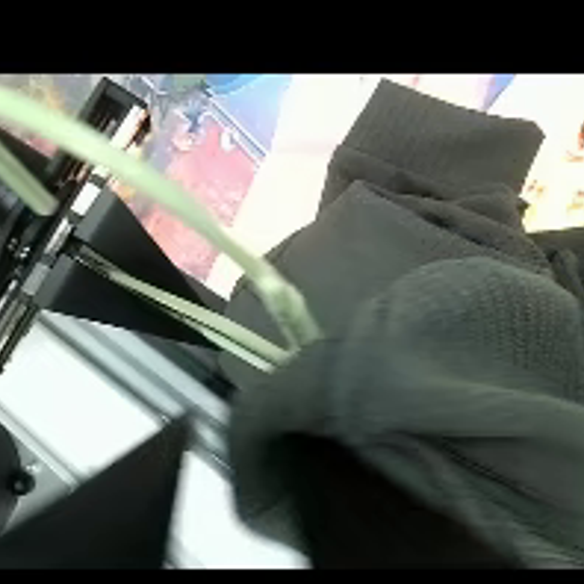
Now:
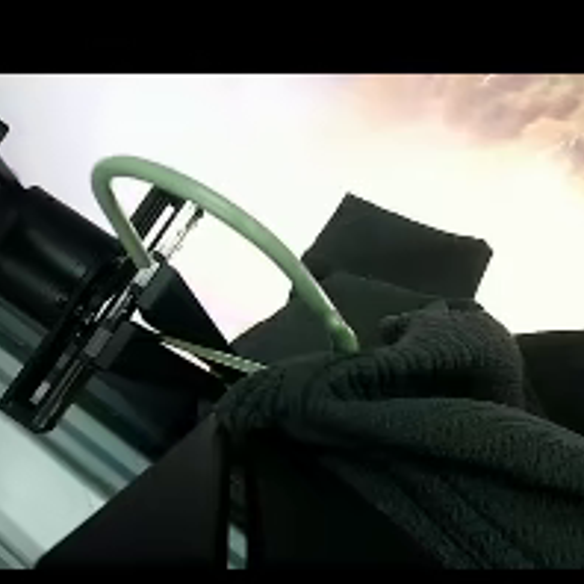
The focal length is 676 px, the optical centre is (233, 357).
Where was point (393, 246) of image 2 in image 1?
[421, 141]
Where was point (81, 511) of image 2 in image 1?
[118, 435]
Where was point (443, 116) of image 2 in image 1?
out of view
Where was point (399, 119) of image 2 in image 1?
out of view
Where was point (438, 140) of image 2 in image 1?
out of view
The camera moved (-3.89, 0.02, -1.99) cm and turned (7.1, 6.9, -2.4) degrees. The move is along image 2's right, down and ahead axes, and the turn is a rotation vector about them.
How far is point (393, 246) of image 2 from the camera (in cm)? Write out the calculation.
Match in image 1: (421, 141)
Lens distortion: small
Corrected for the turn = (421, 141) rotated by (-7.1, -6.9, 2.4) degrees = (338, 240)
Shift in x = 338 - 393 = -55 px
Pixels from centre = 338 - 233 = 105 px
Depth = (focal length * move right - pixels from centre * move ahead) / shift = (676 * (-3.89) - 105 * (-1.99)) / (-55) = (-2629.64 - (-208.95)) / (-55) = -2420.69 / (-55) = 44.0 cm
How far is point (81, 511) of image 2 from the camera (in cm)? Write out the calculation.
Match in image 1: (118, 435)
Lens distortion: small
Corrected for the turn = (118, 435) rotated by (-7.1, -6.9, 2.4) degrees = (23, 518)
Shift in x = 23 - 81 = -58 px
Pixels from centre = 23 - 233 = -210 px
Depth = (focal length * move right - pixels from centre * move ahead) / shift = (676 * (-3.89) - (-210) * (-1.99)) / (-58) = (-2629.64 - 417.9) / (-58) = -3047.54 / (-58) = 52.5 cm
